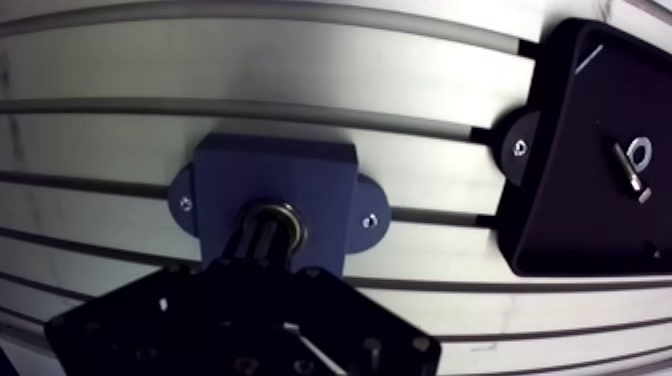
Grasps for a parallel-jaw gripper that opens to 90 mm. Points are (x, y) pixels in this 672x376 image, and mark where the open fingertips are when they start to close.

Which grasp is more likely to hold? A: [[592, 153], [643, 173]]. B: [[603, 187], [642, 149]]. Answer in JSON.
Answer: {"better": "B", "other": "slips"}

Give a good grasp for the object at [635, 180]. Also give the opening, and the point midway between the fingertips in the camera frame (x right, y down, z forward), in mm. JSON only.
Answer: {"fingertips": [[603, 182], [638, 148]], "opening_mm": 34, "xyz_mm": [177, -20, 184]}

